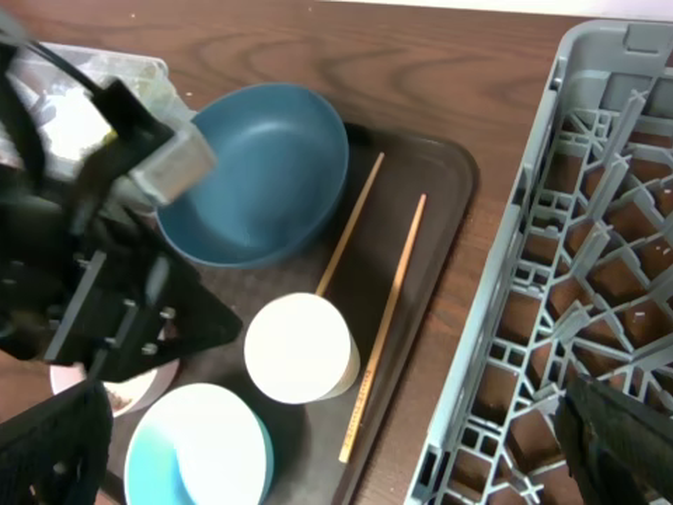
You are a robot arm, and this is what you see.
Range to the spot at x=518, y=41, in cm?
46.7cm.
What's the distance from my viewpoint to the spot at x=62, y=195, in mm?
224mm.
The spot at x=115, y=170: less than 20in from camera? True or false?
True.
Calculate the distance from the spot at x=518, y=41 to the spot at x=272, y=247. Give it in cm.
32.8cm.
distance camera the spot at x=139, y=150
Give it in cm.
21.9cm.
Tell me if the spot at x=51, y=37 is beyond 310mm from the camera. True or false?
True.
